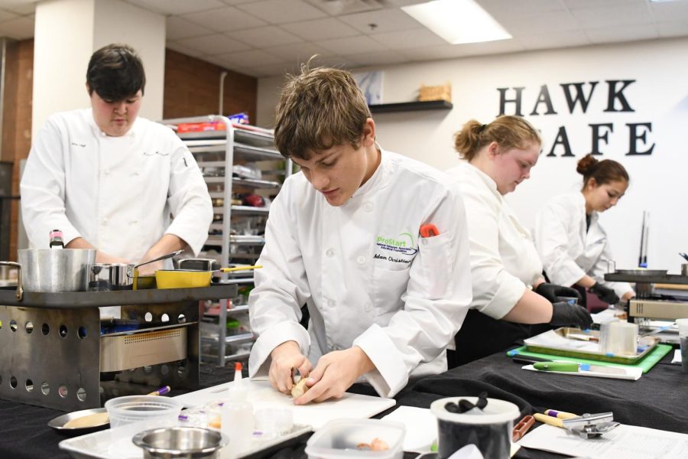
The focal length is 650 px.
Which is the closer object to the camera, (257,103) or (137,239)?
(137,239)

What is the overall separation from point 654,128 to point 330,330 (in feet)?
17.6

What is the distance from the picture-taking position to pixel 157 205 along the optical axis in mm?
2578

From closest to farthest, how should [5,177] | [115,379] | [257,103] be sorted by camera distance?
[115,379]
[5,177]
[257,103]

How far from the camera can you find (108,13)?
17.2ft

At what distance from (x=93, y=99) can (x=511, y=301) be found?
1665mm

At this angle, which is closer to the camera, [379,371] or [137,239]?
[379,371]

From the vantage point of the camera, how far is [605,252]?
471 cm

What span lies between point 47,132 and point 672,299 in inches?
108

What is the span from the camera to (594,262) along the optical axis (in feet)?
15.5

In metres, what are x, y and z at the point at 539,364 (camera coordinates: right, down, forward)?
(0.54, 0.37, 1.81)

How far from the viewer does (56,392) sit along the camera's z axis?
138 centimetres

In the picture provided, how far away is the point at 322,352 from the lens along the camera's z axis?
71.6 inches

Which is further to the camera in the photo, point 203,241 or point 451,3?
point 451,3

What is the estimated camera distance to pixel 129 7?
541 cm

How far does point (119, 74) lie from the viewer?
7.47ft

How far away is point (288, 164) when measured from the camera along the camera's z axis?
5320 mm

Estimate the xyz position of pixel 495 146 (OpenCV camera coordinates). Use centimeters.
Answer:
(59, -32, 256)

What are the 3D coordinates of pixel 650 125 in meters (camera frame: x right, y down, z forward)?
(2.84, -0.97, 6.08)

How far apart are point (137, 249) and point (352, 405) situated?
1473 mm

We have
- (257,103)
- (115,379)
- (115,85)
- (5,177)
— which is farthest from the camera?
(257,103)

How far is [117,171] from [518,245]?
157 cm

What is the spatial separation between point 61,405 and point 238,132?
11.4ft
